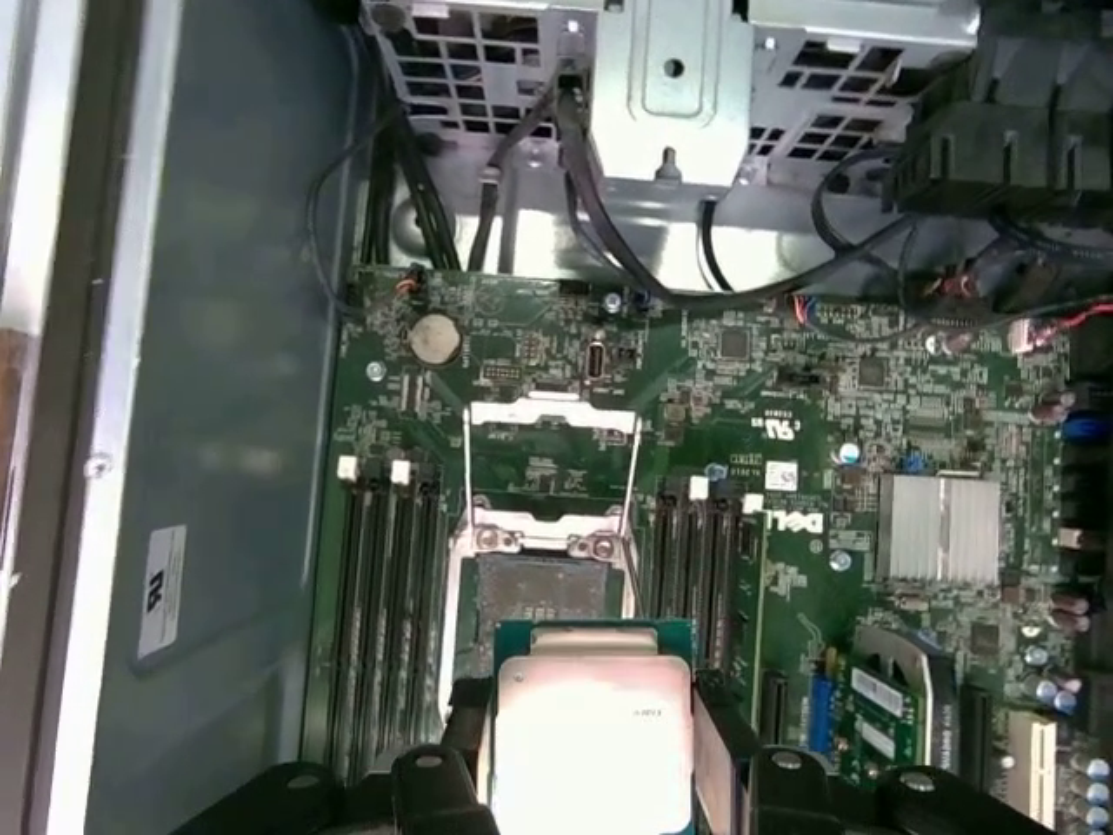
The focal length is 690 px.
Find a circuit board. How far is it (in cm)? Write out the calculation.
Location: (767, 418)
Endpoints: (321, 518), (1057, 562)
Span in the image = √((1057 − 321)² + (562 − 518)²) = 737 px
Physical span ≈ 30.1 cm
Distance from the camera = focal length × physical span / span in the image = 690 × 30.1 / 737 = 28.2 cm
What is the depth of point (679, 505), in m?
0.273
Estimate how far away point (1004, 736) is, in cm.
27.6
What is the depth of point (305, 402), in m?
0.259
